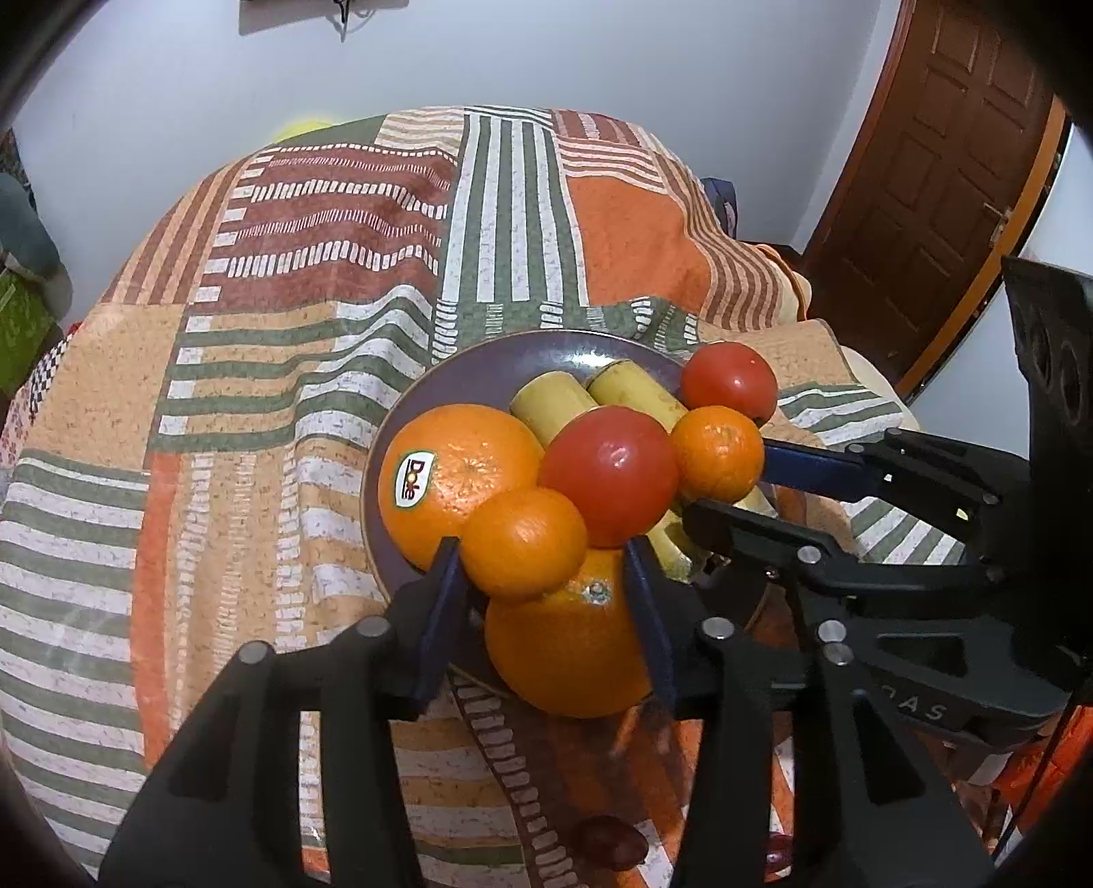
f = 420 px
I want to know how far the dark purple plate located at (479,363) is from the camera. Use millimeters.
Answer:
224 mm.
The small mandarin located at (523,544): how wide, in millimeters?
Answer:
34 mm.
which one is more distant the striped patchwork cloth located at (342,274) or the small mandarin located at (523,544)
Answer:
The striped patchwork cloth.
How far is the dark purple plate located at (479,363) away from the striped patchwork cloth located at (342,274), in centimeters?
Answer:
11.5 cm.
